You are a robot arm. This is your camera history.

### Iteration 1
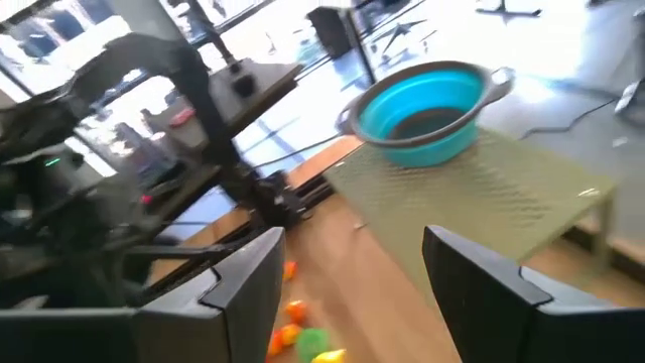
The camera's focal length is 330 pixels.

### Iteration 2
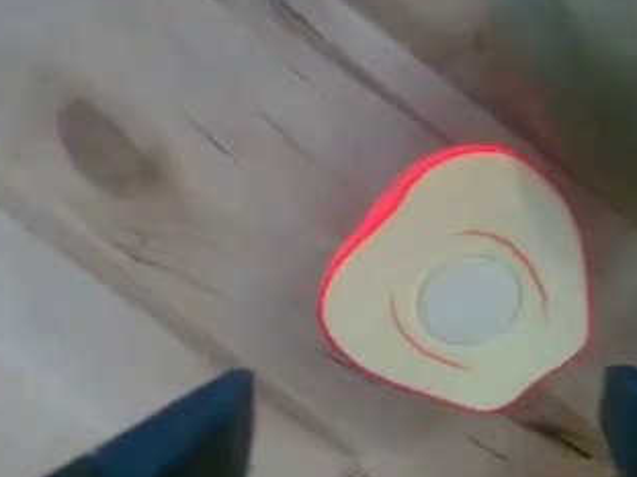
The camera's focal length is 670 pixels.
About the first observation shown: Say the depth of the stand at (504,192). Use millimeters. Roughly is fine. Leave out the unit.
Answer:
387
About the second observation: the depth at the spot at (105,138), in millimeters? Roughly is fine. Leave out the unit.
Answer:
177
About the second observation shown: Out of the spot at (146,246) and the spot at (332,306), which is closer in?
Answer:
spot at (332,306)
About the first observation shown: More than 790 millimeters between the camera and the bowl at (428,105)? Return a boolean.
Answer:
False
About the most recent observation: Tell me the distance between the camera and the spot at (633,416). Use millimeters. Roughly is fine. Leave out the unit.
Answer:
89
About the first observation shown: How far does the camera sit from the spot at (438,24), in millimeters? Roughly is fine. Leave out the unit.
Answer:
3313
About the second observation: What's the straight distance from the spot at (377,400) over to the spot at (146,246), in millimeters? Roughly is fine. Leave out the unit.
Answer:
73
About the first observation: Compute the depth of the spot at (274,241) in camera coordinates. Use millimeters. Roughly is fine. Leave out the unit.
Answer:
89
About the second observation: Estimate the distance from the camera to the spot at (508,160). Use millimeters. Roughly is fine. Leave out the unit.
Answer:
126
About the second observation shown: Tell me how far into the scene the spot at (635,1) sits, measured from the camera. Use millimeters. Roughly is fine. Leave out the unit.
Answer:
106
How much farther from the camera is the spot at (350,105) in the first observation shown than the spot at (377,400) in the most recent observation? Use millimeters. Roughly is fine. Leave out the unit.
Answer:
353
